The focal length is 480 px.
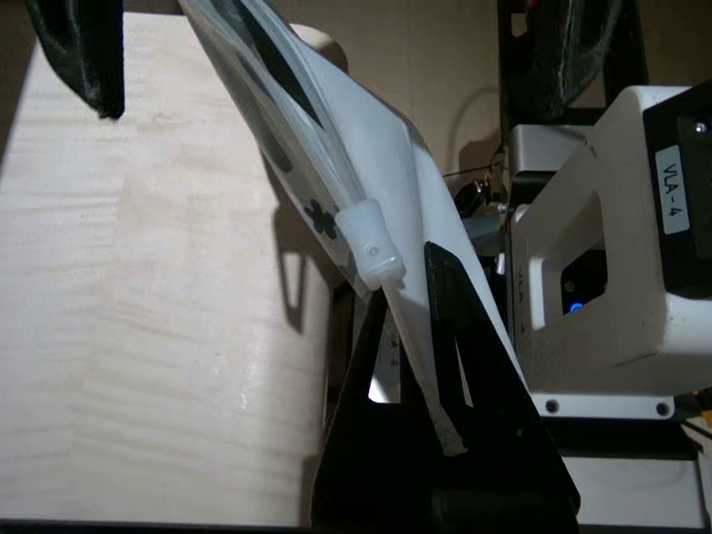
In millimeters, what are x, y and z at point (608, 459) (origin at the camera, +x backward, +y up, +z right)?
(-382, -158, 207)

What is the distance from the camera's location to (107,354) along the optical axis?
27.9 centimetres

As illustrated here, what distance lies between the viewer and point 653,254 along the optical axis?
0.687ft

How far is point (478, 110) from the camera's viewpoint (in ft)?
3.858

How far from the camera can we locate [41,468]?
0.857 ft

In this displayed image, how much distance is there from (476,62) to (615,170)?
1086mm

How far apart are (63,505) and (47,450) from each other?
3.0 cm

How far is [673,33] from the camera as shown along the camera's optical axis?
4.163 feet

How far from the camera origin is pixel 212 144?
0.316 m

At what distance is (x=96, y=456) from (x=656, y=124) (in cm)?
32.8

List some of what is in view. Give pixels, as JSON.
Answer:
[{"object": "white zip slider", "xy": [370, 240]}, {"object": "bag", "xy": [377, 149]}]

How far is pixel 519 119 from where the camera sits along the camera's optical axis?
18.71 inches

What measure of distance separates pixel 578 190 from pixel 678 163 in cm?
9.6

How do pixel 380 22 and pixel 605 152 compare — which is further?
pixel 380 22

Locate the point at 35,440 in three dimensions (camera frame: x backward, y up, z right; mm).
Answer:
(-265, -94, -173)

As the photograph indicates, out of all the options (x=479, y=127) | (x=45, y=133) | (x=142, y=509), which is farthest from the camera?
(x=479, y=127)

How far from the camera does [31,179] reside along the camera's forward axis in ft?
1.011
